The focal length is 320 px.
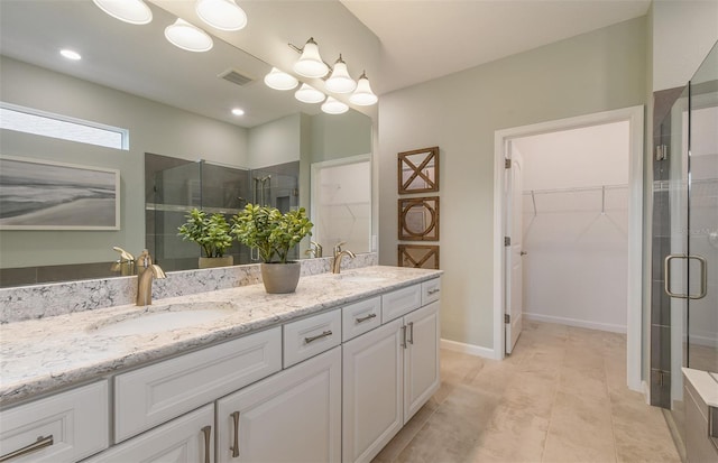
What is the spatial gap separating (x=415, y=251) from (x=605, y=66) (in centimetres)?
217

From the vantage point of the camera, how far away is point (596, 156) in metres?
3.64

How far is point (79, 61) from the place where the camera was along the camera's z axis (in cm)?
116

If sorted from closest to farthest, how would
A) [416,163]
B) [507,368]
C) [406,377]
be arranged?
1. [406,377]
2. [507,368]
3. [416,163]

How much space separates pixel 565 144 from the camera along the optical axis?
3.80 meters

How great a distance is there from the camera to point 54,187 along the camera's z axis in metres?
1.08

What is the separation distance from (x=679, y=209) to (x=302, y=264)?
90.9 inches

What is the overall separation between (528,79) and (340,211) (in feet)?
6.68

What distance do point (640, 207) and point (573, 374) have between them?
140 centimetres

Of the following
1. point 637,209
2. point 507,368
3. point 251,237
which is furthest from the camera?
point 507,368

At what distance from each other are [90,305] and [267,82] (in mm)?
1392

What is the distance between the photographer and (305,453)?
3.87 ft

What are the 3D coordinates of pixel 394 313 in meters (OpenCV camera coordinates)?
(0.19, 0.44, 1.70)

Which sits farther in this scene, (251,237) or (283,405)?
(251,237)

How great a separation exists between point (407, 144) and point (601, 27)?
5.86 feet

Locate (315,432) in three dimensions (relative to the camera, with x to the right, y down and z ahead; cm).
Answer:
(-17, 77, 122)

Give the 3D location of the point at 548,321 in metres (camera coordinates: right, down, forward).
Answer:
(2.37, 1.13, 3.98)

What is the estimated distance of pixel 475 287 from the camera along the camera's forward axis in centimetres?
302

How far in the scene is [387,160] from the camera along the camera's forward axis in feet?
11.8

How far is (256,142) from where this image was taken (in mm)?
1749

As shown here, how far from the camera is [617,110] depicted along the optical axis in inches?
93.8

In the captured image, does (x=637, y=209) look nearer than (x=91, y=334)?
No
